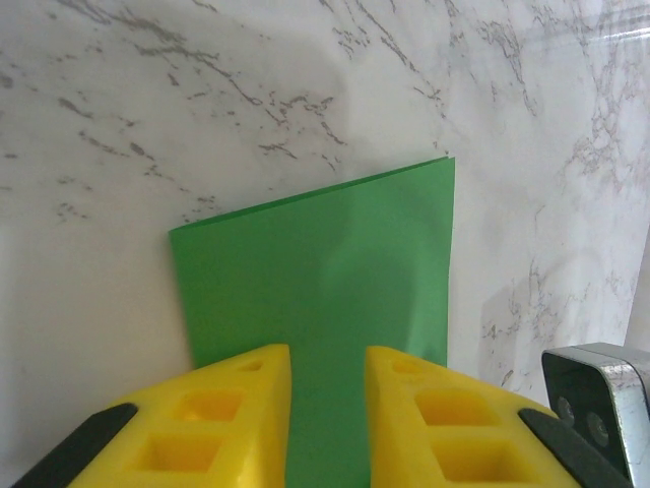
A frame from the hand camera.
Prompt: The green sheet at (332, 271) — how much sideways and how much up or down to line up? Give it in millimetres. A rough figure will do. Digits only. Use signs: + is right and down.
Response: [+1, -16]

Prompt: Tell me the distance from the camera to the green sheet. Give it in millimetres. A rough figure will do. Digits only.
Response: 102

